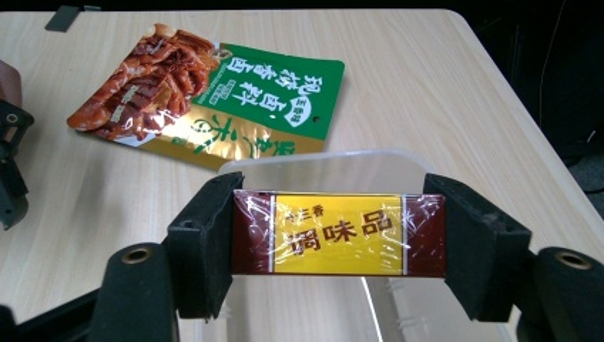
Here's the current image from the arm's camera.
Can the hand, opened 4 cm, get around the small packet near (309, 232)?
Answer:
Yes.
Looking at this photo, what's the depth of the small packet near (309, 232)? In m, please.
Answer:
Approx. 0.083 m.
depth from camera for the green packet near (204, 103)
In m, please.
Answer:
Approx. 0.297 m.
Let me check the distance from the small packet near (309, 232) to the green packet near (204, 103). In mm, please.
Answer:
Approx. 248 mm.
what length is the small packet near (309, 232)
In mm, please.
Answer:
Approx. 57 mm.
